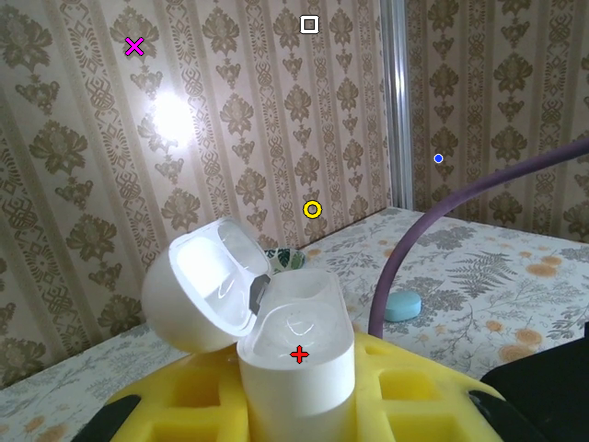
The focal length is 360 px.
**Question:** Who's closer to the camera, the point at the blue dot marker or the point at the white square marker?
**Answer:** point at the white square marker

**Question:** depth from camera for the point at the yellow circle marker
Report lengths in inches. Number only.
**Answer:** 31.3

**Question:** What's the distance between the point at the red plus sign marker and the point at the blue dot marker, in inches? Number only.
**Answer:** 34.7

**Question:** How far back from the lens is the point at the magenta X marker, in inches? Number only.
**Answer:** 20.6

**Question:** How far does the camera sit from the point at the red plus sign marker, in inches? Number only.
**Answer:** 2.3

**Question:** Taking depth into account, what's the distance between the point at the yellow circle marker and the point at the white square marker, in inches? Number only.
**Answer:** 14.7

